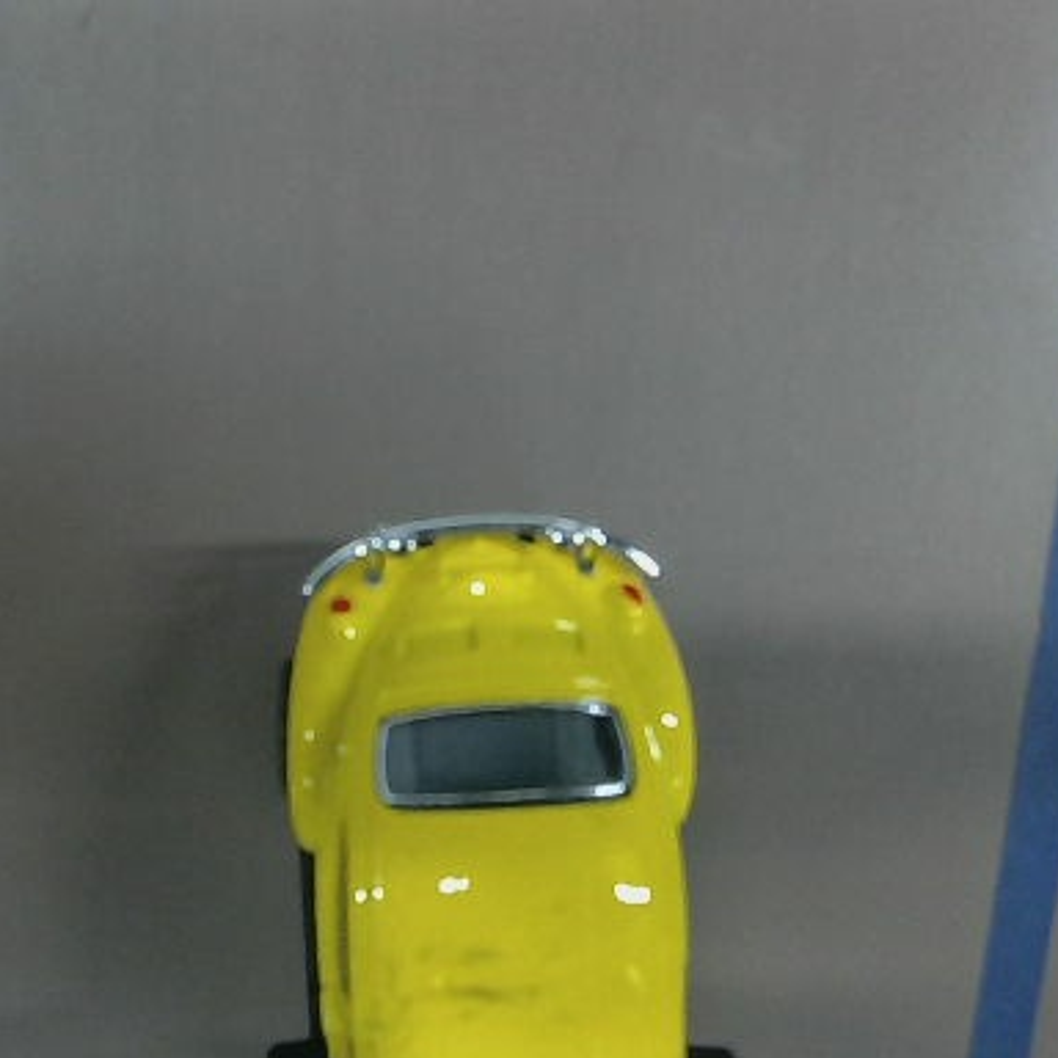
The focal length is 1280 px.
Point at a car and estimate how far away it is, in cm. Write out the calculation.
Location: (491, 731)
Edge pixels: (310, 919), (688, 916)
Apparent size = √((688 − 310)² + (919 − 916)²) = 378 px
Actual size ≈ 4.0 cm
Depth = focal length × actual size / apparent size = 1280 × 4.0 / 378 = 13.5 cm
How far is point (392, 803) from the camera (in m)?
0.133
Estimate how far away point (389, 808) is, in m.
0.132
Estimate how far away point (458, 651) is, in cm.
13.7
